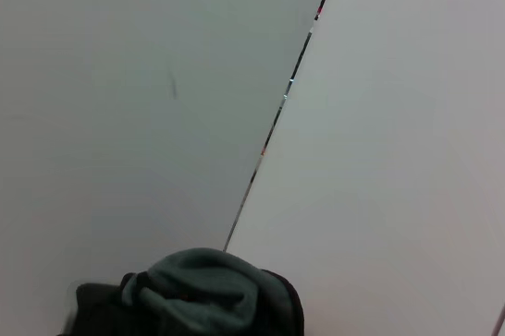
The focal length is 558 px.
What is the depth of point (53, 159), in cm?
67.8
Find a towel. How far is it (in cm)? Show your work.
Location: (199, 295)
Edge pixels: (76, 292), (296, 292)
Size in the image = 296 − 76 = 220 px
Actual size ≈ 22.0 cm
Distance from the camera = focal length × actual size / size in the image = 558 × 22.0 / 220 = 55.8 cm
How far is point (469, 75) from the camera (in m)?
0.567
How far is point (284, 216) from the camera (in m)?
0.725
